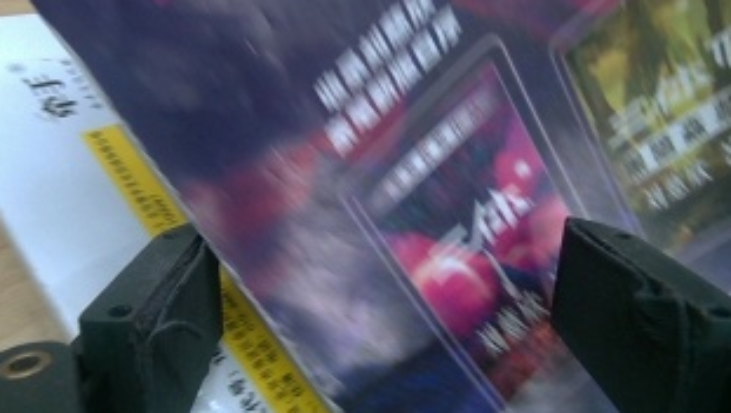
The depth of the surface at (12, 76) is 12.3cm.
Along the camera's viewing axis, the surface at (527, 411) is 10.4cm out.
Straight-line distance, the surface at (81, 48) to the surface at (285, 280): 5.0cm.
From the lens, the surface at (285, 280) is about 8.9cm away.
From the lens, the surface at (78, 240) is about 10.3cm away.
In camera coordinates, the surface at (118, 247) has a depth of 10.5cm.
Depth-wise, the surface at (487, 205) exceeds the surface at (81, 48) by 3.0cm.
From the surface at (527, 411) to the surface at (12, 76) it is 14.4cm.
